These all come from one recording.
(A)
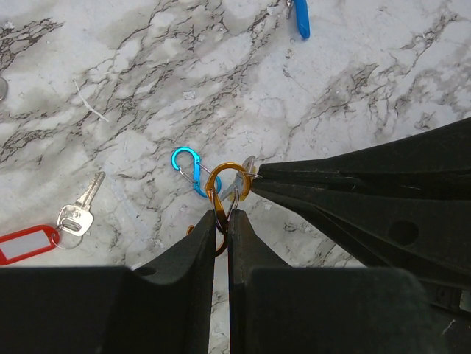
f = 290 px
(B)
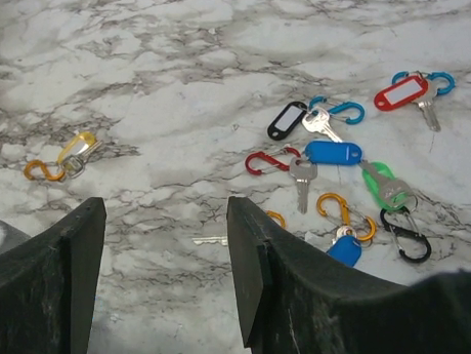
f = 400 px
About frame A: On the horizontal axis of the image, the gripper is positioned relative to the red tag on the right.
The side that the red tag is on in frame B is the right.
